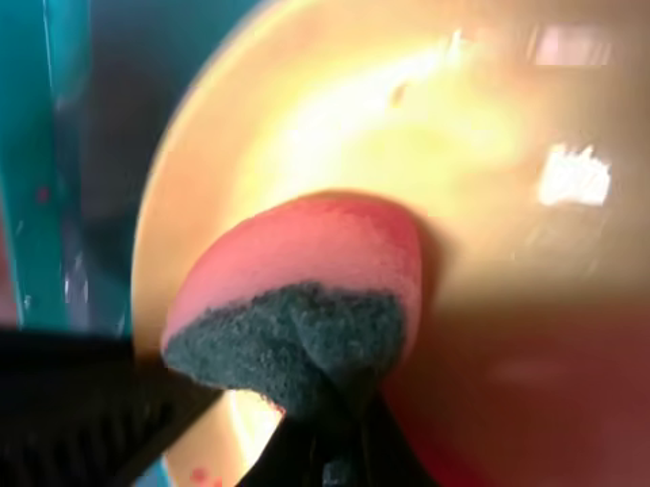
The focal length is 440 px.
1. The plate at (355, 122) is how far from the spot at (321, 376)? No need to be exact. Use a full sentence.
In the real scene, the spot at (321, 376) and the plate at (355, 122) are separated by 2 in, point to point.
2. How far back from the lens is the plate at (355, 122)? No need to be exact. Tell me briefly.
The depth of the plate at (355, 122) is 3 in.
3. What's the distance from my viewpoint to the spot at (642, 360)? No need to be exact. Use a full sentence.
The distance from the camera to the spot at (642, 360) is 3 in.
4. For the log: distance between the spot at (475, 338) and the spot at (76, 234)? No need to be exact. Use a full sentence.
A straight line from the spot at (475, 338) to the spot at (76, 234) would be 6 in long.
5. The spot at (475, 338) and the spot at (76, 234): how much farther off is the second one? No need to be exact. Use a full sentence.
Subtracting the depth of the spot at (475, 338) from that of the spot at (76, 234) gives 3 in.
